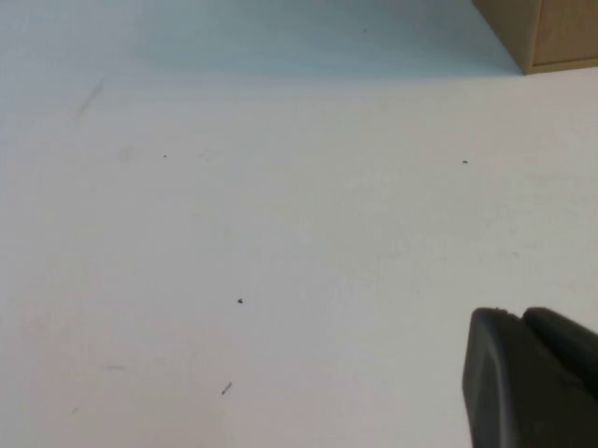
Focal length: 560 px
[request] Can you tell how far point (434, 87) is from the camera?
[reply] 437 mm
[request] How far apart, point to point, are point (403, 435) and point (198, 387)?
[reply] 91 mm
[request] What distance is point (414, 147) from the camera at?
[reply] 380 mm
[request] Could you figure out which of point (74, 306) and point (198, 387) is farther away?
[reply] Point (74, 306)
[request] How far away does point (492, 75) sit from the point where this was shot?
[reply] 442 mm
[request] Between point (463, 169) and point (403, 435), what's closest to the camera?
[reply] Point (403, 435)
[request] What's the 3D distance point (492, 75) to point (434, 87)?
[reply] 48 mm
